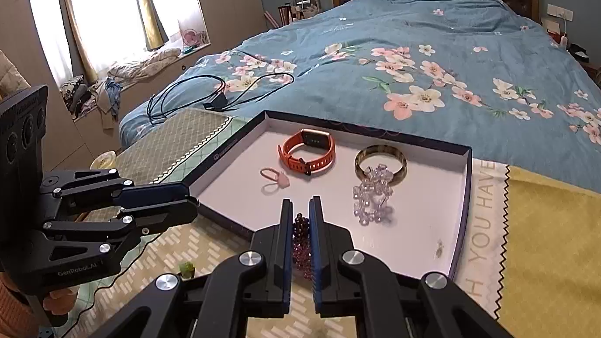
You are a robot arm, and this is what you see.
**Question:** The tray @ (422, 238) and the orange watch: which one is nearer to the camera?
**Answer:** tray

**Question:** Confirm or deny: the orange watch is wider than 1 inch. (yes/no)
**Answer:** Yes.

